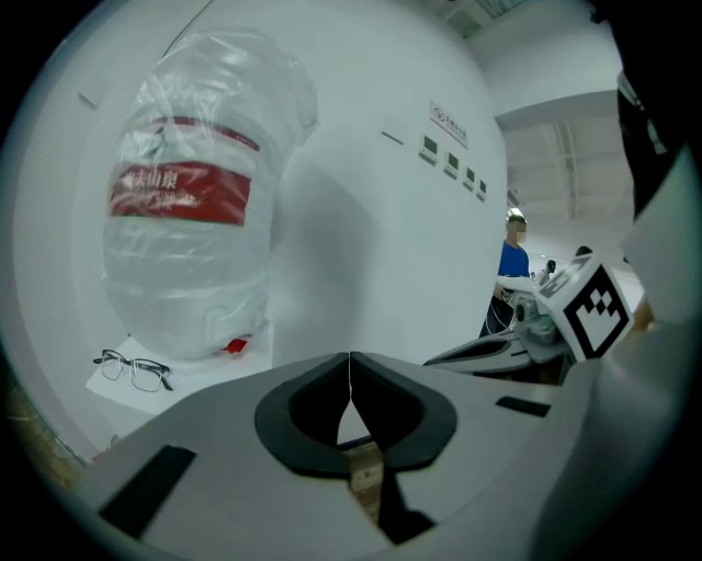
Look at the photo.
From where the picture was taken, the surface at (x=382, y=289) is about 0.488 m away.
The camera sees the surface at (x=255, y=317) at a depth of 0.222 m.
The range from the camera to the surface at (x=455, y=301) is 0.663 m.
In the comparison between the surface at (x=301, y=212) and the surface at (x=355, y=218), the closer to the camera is the surface at (x=301, y=212).
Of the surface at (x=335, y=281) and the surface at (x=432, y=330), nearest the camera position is the surface at (x=335, y=281).
